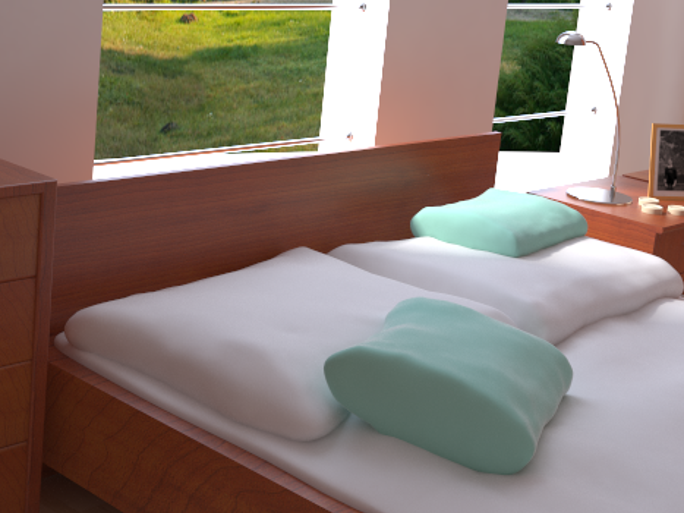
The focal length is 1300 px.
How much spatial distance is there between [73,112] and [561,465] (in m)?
1.21

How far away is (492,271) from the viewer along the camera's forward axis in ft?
8.61

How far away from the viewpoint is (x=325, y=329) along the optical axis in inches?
88.0

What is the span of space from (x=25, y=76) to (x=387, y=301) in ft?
2.67

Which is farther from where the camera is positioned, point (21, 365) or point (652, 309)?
point (652, 309)

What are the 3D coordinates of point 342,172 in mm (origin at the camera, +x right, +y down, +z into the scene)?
(0, -185, 2844)

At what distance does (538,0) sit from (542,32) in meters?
0.16

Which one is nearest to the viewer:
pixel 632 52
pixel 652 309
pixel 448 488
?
pixel 448 488

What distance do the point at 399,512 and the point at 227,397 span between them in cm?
36

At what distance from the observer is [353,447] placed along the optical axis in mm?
1955

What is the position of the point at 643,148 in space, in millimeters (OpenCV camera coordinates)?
(1004, -361, 4363)

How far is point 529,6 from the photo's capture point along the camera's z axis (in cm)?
381

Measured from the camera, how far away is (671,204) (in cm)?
328

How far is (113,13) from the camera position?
16.7ft

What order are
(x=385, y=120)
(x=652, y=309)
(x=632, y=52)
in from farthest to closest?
(x=632, y=52) > (x=385, y=120) > (x=652, y=309)

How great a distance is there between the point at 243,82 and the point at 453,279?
3.08 metres

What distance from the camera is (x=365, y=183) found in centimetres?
291

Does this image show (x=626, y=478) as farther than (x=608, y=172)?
No

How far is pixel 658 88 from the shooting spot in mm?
4336

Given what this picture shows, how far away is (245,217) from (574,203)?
933 mm

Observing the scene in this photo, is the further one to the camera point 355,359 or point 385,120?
point 385,120

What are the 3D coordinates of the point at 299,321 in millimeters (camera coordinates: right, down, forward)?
(-73, 111, 2242)

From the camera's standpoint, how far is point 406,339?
206cm
